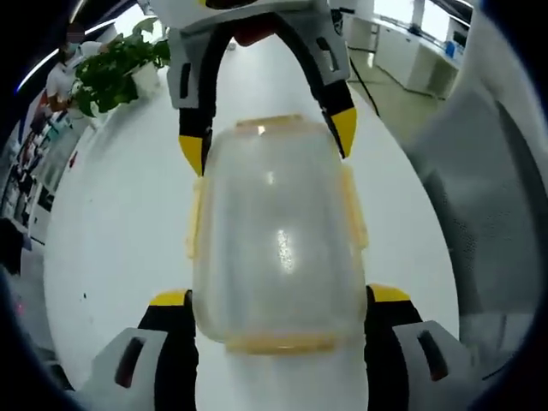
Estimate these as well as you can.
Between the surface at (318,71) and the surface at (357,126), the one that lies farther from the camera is the surface at (357,126).
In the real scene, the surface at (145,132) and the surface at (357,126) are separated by 420 millimeters, point to point.
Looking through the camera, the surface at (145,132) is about 298 millimeters away.
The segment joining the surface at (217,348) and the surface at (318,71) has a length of 258 millimeters.
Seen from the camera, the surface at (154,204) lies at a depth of 215 millimeters.
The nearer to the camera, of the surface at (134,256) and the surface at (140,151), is the surface at (134,256).
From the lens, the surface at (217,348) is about 137 millimeters away.
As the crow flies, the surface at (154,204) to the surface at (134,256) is 82 millimeters.
